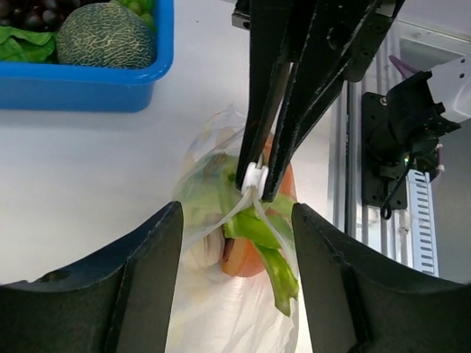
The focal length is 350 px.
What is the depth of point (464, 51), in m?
0.69
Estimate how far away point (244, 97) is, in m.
0.55
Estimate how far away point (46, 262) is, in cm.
40.6
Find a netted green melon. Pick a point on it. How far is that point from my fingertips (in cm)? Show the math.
Where the fingertips would meet: at (239, 213), depth ≈ 14.9 cm
Netted green melon: at (102, 34), depth ≈ 39.5 cm
Forward = object depth - fingertip depth = 39.5 - 14.9 = 24.6 cm
Right of the fingertips ≈ -15.9 cm
Down from the fingertips ≈ -17.0 cm
Distance = sqrt(forward^2 + right^2 + down^2) = sqrt(24.6^2 + (-15.9)^2 + (-17.0)^2) = 33.9 cm
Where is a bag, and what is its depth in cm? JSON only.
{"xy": [228, 335], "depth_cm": 41.5}
